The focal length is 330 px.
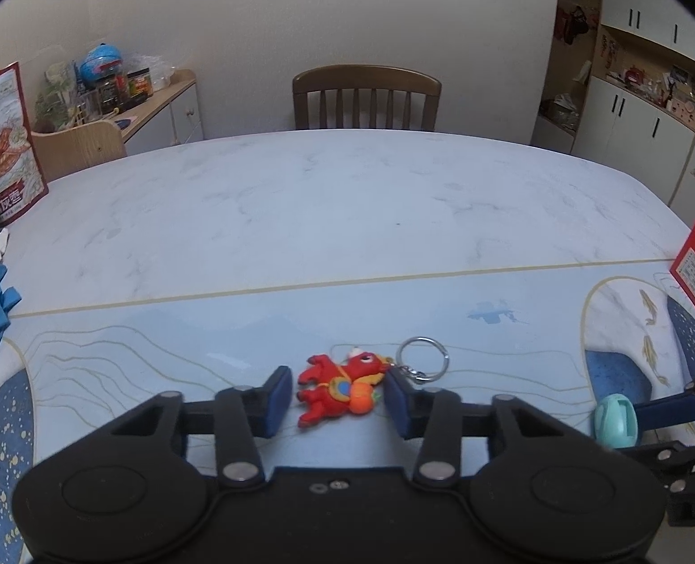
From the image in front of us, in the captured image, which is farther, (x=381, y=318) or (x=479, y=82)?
(x=479, y=82)

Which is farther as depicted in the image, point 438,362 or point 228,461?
point 438,362

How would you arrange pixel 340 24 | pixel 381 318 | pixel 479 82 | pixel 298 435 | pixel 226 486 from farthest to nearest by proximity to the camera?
pixel 479 82 > pixel 340 24 > pixel 381 318 > pixel 298 435 > pixel 226 486

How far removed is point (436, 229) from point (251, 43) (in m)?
0.938

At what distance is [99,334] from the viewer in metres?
0.180

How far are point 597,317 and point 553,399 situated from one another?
3.92 inches

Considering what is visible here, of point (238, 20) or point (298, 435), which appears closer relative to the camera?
point (298, 435)

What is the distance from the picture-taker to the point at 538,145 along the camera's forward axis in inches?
98.55

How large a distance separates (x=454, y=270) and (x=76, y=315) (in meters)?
0.287

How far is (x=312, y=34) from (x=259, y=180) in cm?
82.2

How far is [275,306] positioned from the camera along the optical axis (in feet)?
0.675

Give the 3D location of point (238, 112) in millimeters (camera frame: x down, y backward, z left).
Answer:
(-558, -953, 351)

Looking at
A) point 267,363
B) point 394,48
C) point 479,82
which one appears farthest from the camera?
point 479,82

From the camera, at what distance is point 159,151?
1.327ft

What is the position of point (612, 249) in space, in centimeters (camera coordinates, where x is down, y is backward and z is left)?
(-4.0, -28.1, -29.2)

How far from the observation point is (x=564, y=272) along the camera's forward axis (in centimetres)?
24.5

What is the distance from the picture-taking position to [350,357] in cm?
17.1

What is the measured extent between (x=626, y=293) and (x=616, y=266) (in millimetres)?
41

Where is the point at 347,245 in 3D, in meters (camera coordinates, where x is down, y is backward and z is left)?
(-0.028, -0.252, 0.000)

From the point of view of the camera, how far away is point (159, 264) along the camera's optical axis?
23.1 centimetres

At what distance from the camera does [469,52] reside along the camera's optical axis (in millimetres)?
914

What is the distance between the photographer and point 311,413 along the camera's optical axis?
0.474 feet

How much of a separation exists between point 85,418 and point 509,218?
0.377m
